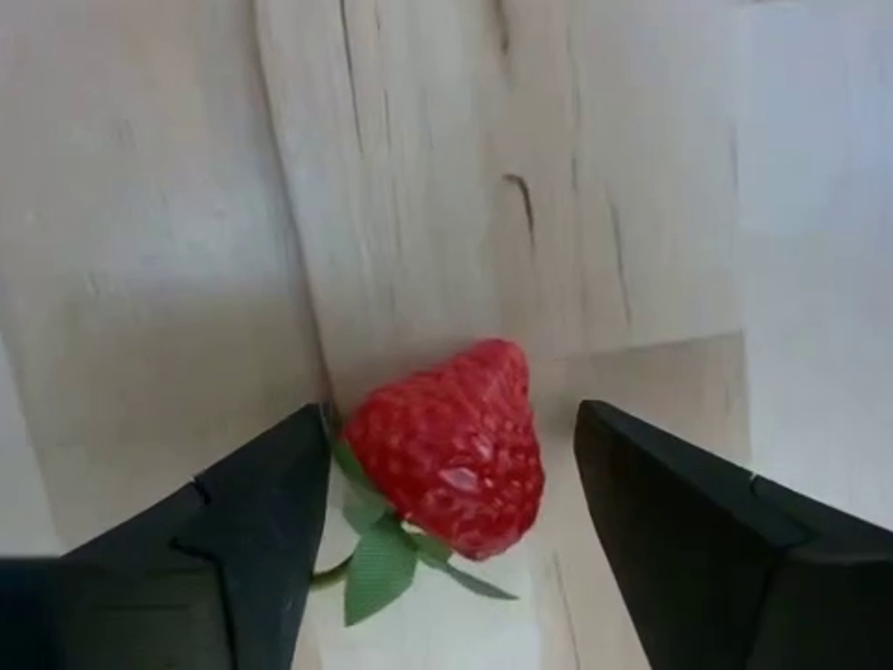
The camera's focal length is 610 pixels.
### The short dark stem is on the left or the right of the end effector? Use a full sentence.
Relative to the gripper, the short dark stem is on the left.

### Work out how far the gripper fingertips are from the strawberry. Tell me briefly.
Straight-line range from the fingertips to the strawberry: 1.7 cm.

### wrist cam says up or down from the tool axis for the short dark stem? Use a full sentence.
In this camera frame, the fingers aim at the short dark stem once they move down.

